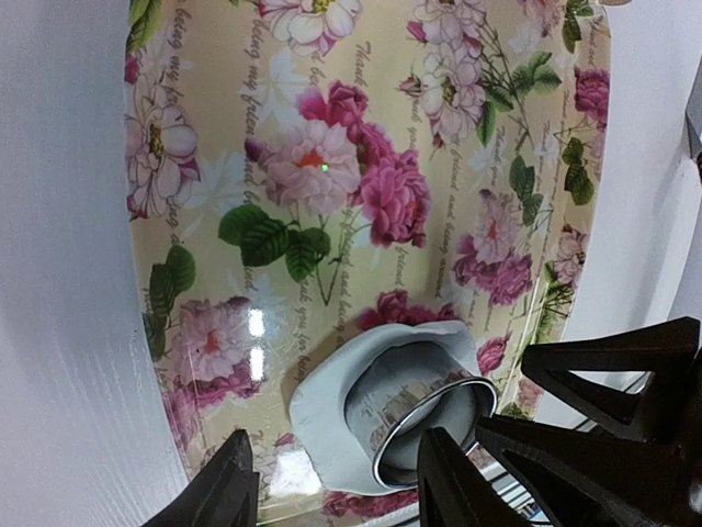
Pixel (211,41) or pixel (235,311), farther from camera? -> pixel (235,311)
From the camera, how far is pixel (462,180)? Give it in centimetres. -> 14.0
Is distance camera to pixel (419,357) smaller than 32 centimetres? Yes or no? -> Yes
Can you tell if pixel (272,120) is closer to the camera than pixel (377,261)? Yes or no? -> Yes
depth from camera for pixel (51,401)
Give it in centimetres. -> 10.2
